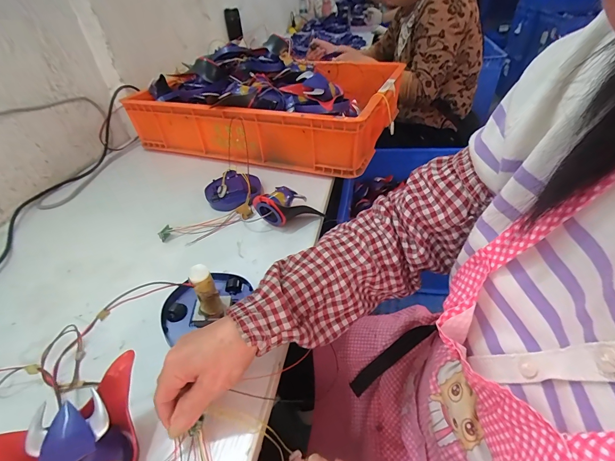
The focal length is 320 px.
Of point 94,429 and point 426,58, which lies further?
point 426,58

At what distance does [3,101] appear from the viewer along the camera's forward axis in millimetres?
567

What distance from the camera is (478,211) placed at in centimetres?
29.5

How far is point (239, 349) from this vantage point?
27.8 centimetres

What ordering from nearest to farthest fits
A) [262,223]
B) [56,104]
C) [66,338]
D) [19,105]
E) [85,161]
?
[66,338]
[262,223]
[19,105]
[56,104]
[85,161]

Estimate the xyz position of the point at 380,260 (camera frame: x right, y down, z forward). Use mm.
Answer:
(80, 32, 344)

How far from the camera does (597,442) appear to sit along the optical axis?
164 mm

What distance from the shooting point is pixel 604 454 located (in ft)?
0.523

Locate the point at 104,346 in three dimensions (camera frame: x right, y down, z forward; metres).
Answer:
(-0.244, 0.140, 0.374)

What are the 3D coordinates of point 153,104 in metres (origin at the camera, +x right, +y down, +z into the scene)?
(-0.338, -0.276, 0.697)

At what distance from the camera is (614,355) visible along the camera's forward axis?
0.165 metres

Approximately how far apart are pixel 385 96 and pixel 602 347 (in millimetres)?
595

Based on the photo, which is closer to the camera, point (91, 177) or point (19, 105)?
point (19, 105)

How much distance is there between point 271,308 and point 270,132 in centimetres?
43.9

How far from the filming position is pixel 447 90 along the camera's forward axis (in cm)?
98.9

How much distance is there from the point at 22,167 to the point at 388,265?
71.7 centimetres

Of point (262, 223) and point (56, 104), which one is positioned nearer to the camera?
point (262, 223)

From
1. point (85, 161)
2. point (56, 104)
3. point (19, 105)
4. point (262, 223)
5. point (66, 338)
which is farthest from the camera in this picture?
point (85, 161)

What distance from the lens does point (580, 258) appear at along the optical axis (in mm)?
201

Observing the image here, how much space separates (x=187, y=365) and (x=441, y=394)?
26.5cm

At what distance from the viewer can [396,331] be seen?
53.2 centimetres

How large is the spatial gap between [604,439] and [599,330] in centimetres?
5.5

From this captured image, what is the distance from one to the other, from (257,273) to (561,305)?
0.345 meters
